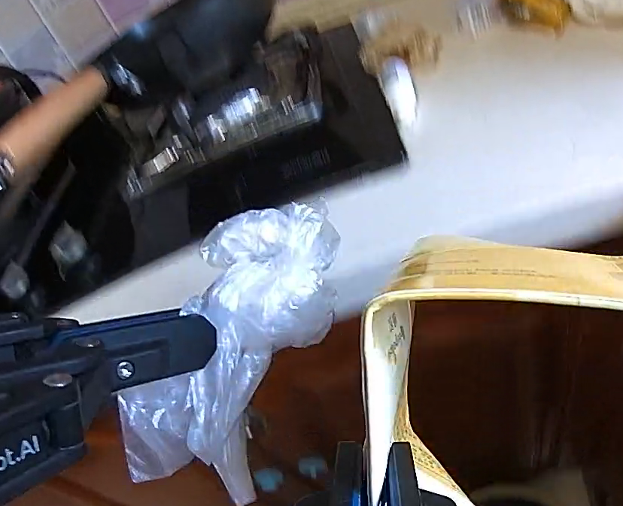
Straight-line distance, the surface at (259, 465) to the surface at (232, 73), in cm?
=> Roughly 44.4 centimetres.
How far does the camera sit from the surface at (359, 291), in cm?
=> The camera is 30.3 centimetres from the surface at (359, 291).
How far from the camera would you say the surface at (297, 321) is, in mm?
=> 158 millimetres from the camera.
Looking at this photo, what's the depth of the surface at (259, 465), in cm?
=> It's about 51.3 centimetres away.
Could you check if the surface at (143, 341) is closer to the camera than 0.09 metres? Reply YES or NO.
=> NO
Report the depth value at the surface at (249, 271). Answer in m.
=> Roughly 0.155 metres.
